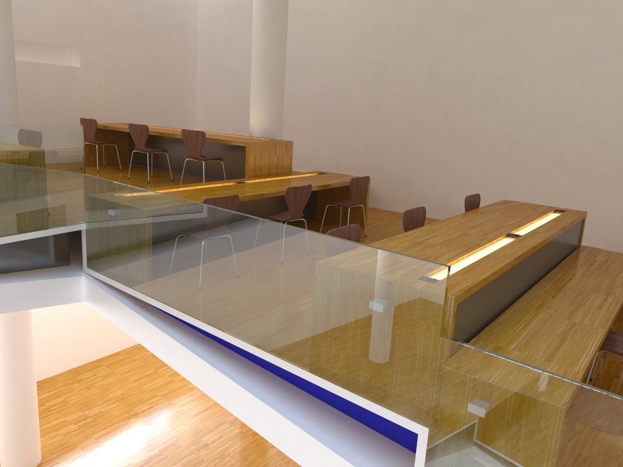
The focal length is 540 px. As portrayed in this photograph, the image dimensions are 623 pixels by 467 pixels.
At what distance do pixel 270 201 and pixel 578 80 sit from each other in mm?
3729

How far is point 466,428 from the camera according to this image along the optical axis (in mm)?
2332

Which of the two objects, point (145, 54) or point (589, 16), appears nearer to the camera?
point (589, 16)

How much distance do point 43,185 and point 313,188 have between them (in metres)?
2.51

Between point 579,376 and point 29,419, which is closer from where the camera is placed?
point 579,376

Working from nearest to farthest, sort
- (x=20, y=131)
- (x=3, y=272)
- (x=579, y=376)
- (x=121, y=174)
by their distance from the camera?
1. (x=579, y=376)
2. (x=20, y=131)
3. (x=3, y=272)
4. (x=121, y=174)

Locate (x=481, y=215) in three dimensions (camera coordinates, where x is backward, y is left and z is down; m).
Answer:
(-4.43, -1.40, -0.15)

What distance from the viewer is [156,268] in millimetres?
3755

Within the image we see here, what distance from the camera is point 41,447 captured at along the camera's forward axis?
22.1ft

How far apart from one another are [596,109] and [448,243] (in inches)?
148

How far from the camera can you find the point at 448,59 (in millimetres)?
6908

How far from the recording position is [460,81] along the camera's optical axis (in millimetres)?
6856

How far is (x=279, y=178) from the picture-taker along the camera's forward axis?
6.01m

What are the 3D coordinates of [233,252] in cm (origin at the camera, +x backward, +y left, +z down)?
(-319, 46, 11)

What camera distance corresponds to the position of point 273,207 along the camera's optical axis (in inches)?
244

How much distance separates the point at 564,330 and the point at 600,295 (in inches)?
32.5

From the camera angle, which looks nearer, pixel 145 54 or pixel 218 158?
pixel 218 158

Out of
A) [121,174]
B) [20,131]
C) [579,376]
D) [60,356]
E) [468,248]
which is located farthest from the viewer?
[60,356]

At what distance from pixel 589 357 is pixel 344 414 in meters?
1.34

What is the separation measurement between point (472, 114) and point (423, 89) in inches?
29.8

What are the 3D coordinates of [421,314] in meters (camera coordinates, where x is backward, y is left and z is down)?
(-2.40, -0.49, 0.36)

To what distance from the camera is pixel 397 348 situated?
251 cm

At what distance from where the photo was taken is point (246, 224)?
3084 millimetres
